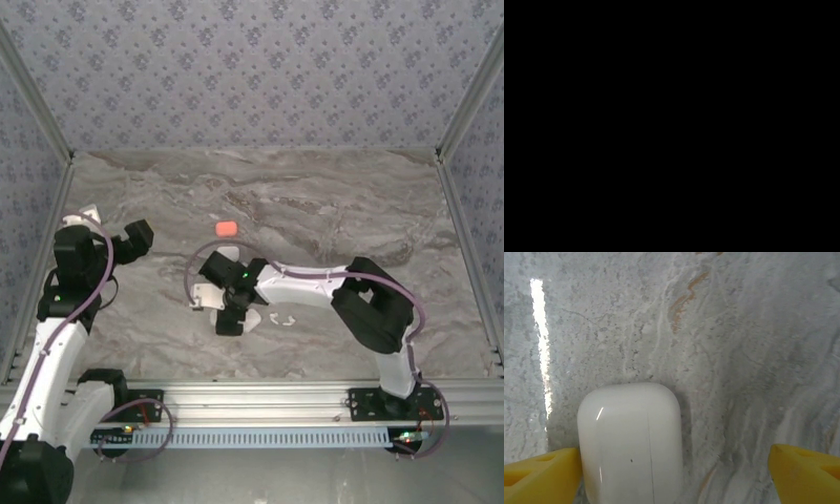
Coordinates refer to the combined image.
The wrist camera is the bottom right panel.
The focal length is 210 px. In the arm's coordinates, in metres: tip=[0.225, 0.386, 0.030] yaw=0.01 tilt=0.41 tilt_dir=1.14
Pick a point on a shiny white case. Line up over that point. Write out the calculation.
Shiny white case: pixel (630, 446)
Spot straight below the gripper: (675, 455)
Gap right in the picture ≈ -0.020 m
Gap up in the picture ≈ 0.009 m
Picture right, in the arm's axes = (cos(yaw), sin(yaw)) = (cos(0.01), sin(0.01)) = (1.000, 0.010)
Picture up, in the arm's axes = (-sin(yaw), cos(yaw)) = (-0.010, 1.000)
Move = gap right * picture right + gap up * picture up = -0.020 * (1.000, 0.010) + 0.009 * (-0.010, 1.000) = (-0.020, 0.009) m
Target = tip + move = (0.225, 0.386) + (-0.020, 0.009) = (0.205, 0.395) m
Length of the move = sqrt((-0.020)^2 + 0.009^2) = 0.022 m
Lined up already (within 0.02 m)? 0.022 >= 0.02, so no
